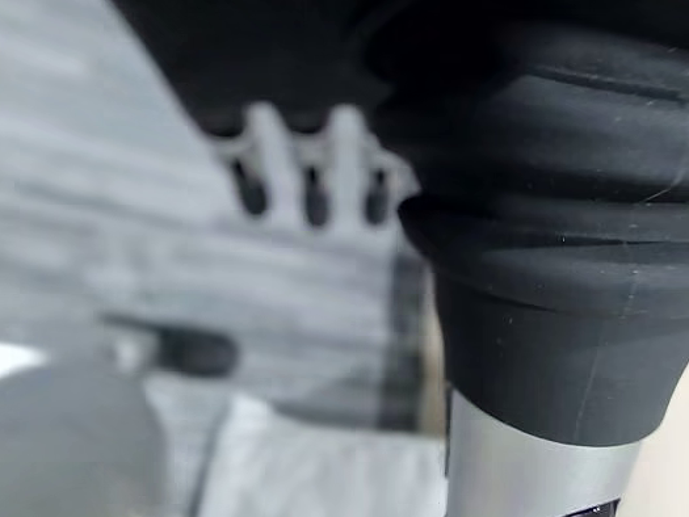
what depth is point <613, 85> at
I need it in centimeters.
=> 6.3
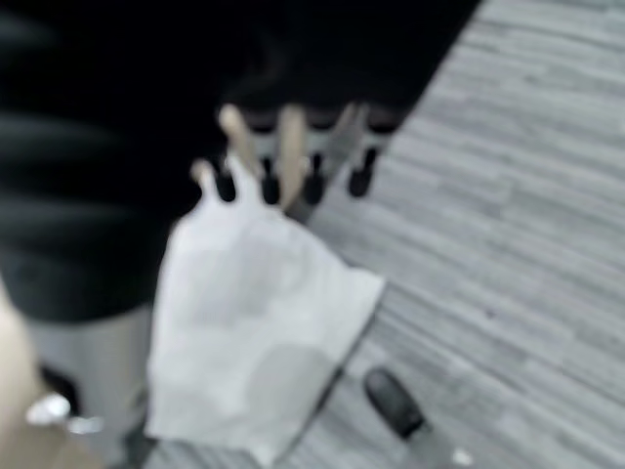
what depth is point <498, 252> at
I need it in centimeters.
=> 59.0
